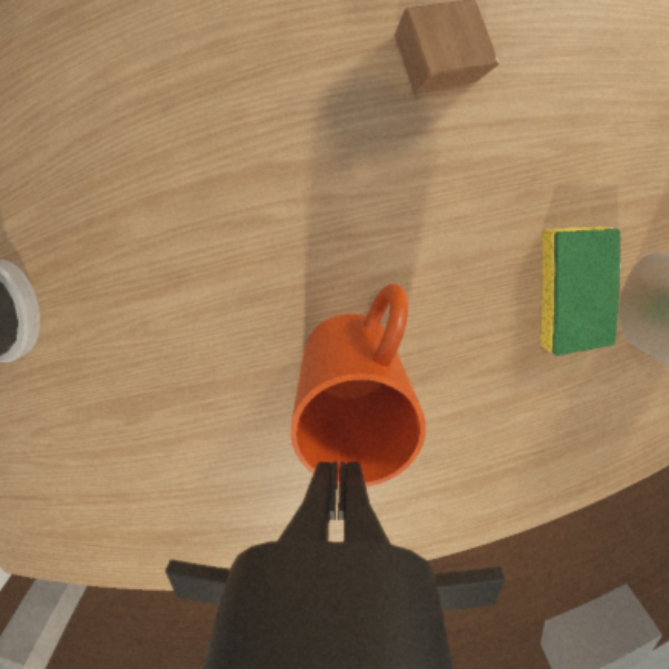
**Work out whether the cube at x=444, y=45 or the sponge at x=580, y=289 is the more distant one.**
sponge

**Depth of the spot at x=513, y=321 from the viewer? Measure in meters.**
0.298

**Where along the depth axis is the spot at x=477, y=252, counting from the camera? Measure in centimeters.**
28.1

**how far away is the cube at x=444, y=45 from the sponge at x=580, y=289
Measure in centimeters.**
19.5

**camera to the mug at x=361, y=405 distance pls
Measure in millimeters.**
297

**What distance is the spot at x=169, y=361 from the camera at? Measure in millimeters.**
306

